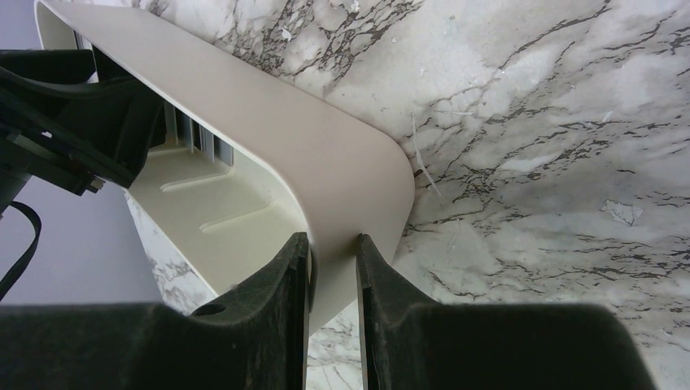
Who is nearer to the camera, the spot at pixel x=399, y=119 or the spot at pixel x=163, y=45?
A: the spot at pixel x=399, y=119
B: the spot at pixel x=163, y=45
A
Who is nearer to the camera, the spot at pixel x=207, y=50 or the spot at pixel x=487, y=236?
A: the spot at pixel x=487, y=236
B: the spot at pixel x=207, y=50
A
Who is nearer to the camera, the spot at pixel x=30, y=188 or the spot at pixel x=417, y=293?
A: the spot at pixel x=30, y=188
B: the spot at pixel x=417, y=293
B
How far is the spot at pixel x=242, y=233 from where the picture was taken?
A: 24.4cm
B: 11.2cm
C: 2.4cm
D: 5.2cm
A
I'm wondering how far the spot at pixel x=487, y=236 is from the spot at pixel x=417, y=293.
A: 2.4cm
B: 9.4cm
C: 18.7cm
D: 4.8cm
B
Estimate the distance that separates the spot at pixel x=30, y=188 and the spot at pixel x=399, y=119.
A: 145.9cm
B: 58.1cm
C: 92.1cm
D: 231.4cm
B
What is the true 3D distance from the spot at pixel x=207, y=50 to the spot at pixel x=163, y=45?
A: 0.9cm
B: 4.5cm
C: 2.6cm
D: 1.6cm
C
